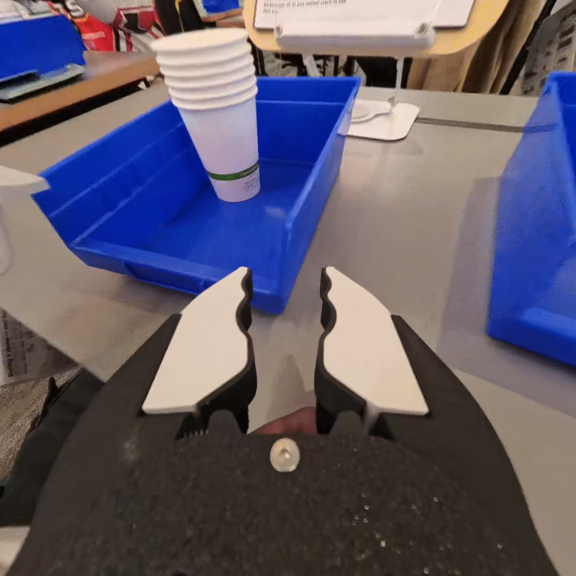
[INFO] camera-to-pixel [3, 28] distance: 582 millimetres
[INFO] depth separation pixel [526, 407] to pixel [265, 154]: 224 millimetres
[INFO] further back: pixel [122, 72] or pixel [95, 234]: pixel [122, 72]
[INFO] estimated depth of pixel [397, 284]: 228 millimetres
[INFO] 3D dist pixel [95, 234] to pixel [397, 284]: 292 millimetres
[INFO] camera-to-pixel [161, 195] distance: 293 millimetres
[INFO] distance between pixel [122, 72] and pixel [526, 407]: 1043 millimetres
